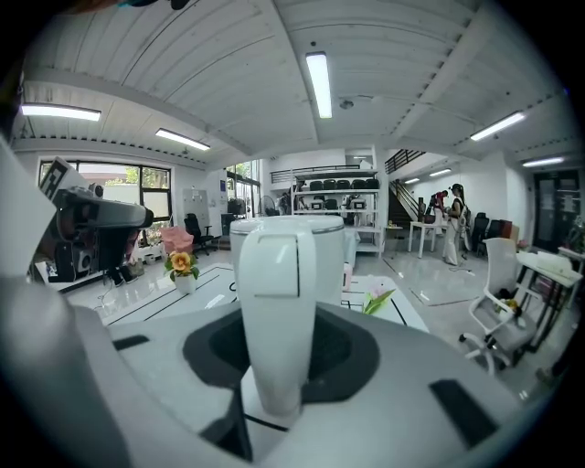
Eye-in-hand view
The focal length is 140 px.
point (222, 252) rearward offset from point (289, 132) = 79 centimetres
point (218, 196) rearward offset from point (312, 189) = 185 centimetres
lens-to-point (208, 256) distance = 324 centimetres
